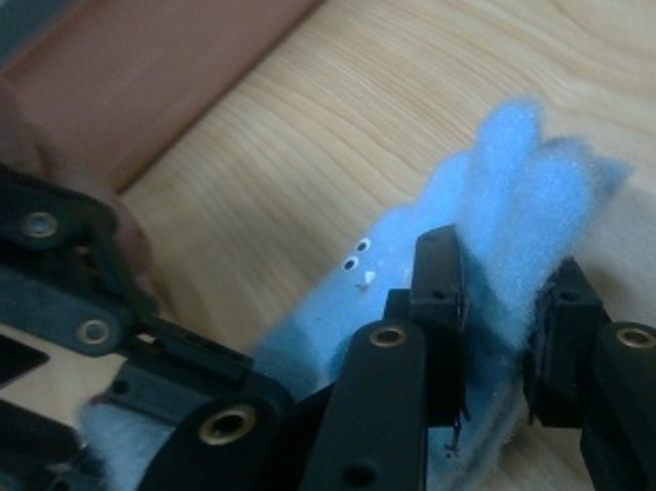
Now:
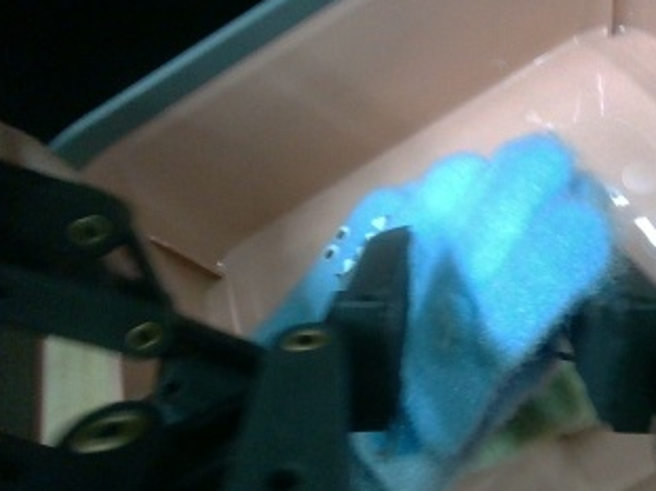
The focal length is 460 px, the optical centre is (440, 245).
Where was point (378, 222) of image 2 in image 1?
moved
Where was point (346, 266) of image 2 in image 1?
moved
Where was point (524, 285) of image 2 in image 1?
moved
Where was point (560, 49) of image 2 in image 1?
out of view
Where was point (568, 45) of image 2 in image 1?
out of view
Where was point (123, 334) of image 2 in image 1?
on the gripper
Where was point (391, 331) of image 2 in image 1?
on the gripper
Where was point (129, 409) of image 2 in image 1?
on the gripper
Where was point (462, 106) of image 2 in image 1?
out of view
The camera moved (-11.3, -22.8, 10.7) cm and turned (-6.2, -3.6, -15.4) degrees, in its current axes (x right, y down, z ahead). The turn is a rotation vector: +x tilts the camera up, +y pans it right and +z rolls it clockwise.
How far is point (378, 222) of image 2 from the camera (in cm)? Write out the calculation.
Same point in image 1: it moved, so can't triangulate
Estimated depth ≈ 12.6 cm
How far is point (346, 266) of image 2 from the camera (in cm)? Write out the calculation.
Same point in image 1: it moved, so can't triangulate
Estimated depth ≈ 12.1 cm
